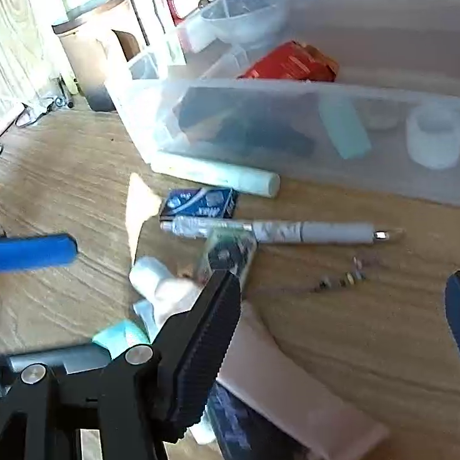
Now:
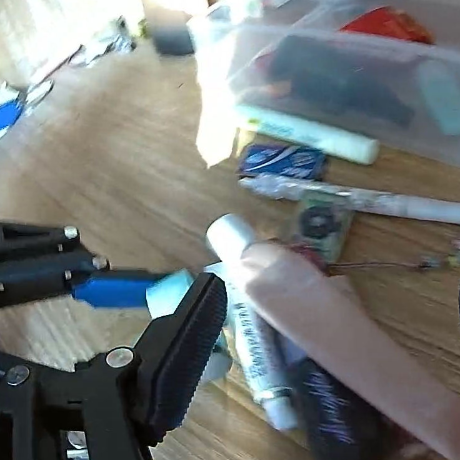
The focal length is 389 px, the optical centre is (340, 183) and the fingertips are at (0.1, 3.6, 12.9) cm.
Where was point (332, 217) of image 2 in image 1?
[236, 250]
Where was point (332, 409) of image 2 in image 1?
[233, 421]
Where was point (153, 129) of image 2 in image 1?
[90, 184]
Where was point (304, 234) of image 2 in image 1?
[212, 268]
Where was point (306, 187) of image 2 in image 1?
[215, 224]
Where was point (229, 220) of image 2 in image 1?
[146, 262]
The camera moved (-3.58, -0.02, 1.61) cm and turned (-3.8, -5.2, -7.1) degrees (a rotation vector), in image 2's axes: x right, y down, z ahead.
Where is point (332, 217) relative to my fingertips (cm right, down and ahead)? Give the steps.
Match in image 1: (236, 250)
Lens distortion: small
With the camera's turn undone = (236, 250) rotated by (3.8, 5.2, 7.1) degrees = (268, 212)
Shift in x = 268 - 332 = -64 px
Pixels from centre = 268 - 340 = -72 px
Depth = (focal length * move right - pixels from centre * move ahead) / shift = (389 * (-3.58) - (-72) * 1.61) / (-64) = (-1392.62 - (-115.92)) / (-64) = -1276.7 / (-64) = 19.9 cm
Right of the camera = (x - centre x) * depth / focal length = (332 - 340) * 19.9 / 389 = -0.4 cm
Down from the camera = (y - centre y) * depth / focal length = (217 - 183) * 19.9 / 389 = 1.7 cm
From the fingertips = (right, down, depth) - fingertips = (-0.4, 1.7, 19.9) - (0.1, 3.6, 12.9) = (-0.5, -1.9, 7.0) cm
Would closing now pinch that exact spot? no
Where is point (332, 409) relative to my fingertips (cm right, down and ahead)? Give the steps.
Match in image 1: (233, 421)
Lens distortion: too large to triangulate
Depth: about 11.4 cm
Right of the camera: about -0.3 cm
Down from the camera: about 7.6 cm
From the fingertips = (right, down, depth) - fingertips = (-0.3, 7.6, 11.4) - (0.1, 3.6, 12.9) = (-0.4, 4.0, -1.5) cm
Would closing now pinch that exact spot? no
